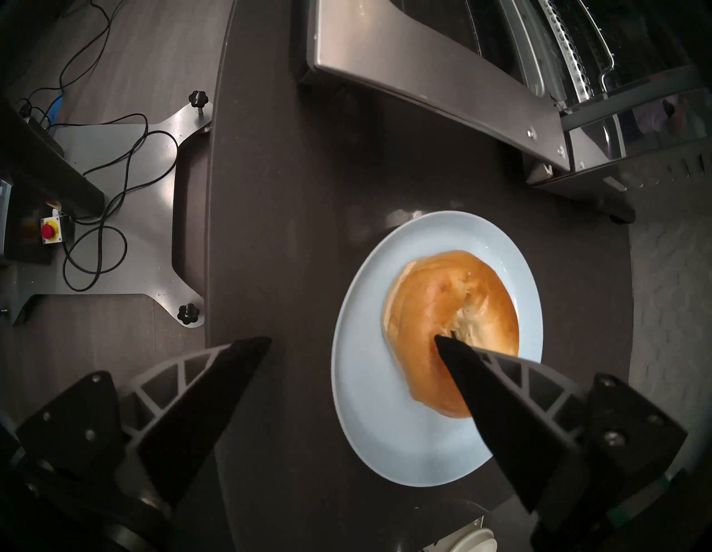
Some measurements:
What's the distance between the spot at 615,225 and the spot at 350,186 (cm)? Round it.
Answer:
Around 43cm
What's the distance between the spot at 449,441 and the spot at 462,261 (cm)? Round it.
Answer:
Around 14cm
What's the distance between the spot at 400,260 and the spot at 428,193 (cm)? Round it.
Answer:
Around 6cm
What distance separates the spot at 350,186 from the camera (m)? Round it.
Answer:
Around 0.17m
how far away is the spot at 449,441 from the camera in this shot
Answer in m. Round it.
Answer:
Around 0.19m
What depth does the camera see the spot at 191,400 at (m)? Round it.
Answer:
Around 0.07m
